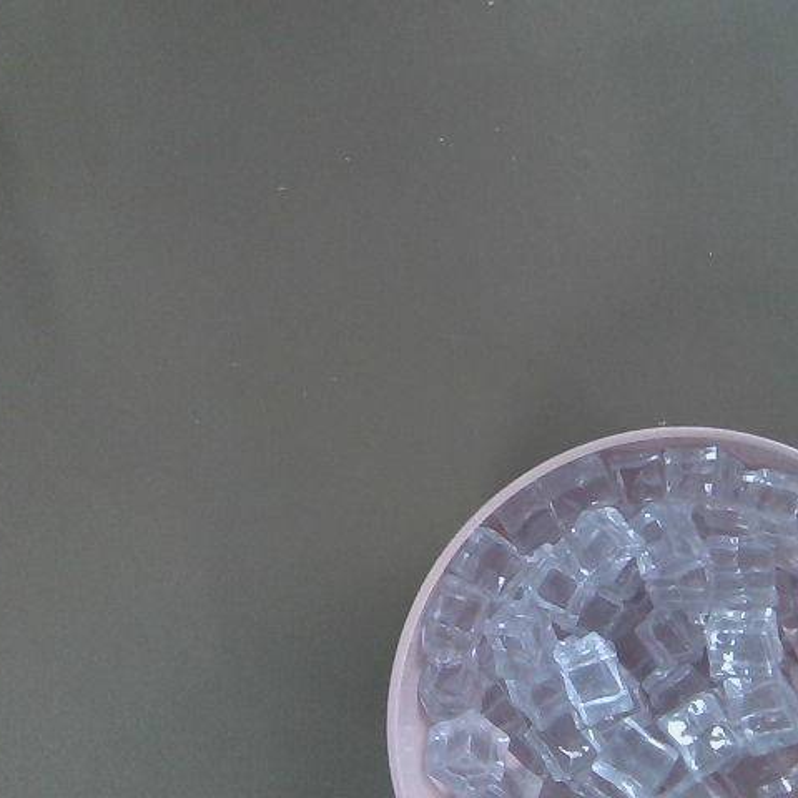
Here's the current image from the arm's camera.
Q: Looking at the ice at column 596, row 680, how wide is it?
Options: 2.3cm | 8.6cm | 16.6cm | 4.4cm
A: 2.3cm
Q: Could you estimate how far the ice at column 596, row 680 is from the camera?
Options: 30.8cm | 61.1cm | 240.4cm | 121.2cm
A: 30.8cm
